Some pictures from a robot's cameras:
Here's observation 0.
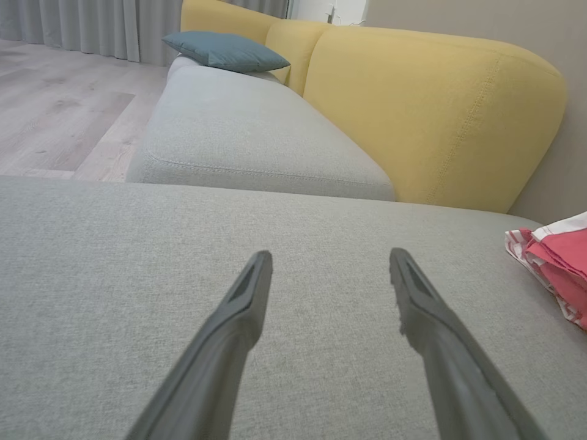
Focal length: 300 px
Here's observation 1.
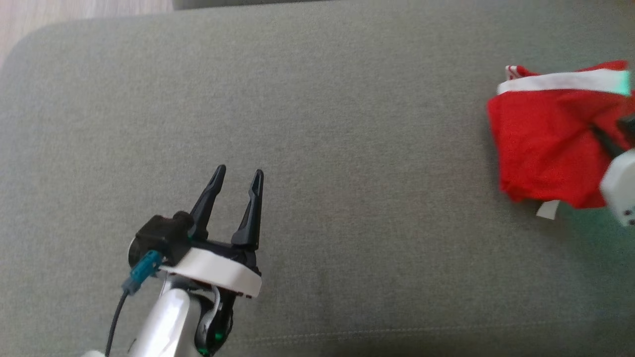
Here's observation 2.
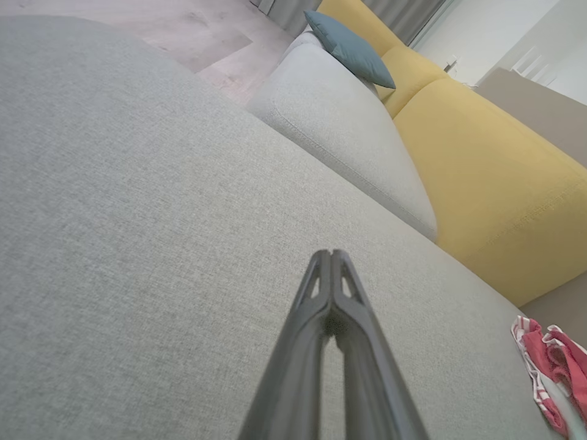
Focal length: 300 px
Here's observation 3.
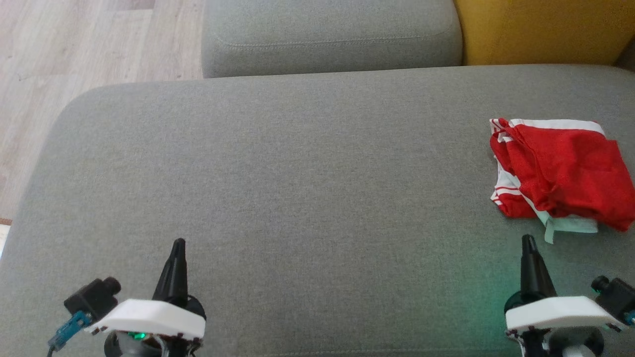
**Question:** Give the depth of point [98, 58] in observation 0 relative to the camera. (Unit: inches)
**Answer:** Somewhere near 115.9 in.

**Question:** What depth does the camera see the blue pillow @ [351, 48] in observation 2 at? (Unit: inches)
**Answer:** Approximately 61.1 in.

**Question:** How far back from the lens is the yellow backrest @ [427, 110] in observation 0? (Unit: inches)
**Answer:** Its depth is about 26.5 in.

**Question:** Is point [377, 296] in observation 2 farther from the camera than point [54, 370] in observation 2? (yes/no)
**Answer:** yes

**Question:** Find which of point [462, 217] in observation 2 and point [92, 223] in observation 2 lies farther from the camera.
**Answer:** Point [462, 217] in observation 2, it's more distant.

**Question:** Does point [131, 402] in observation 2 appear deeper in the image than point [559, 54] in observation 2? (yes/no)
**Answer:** no

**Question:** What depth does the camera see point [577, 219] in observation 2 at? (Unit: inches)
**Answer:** Point [577, 219] in observation 2 sits about 23.4 in away.

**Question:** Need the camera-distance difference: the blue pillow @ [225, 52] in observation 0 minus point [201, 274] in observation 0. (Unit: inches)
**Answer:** Something like 48.9 in.

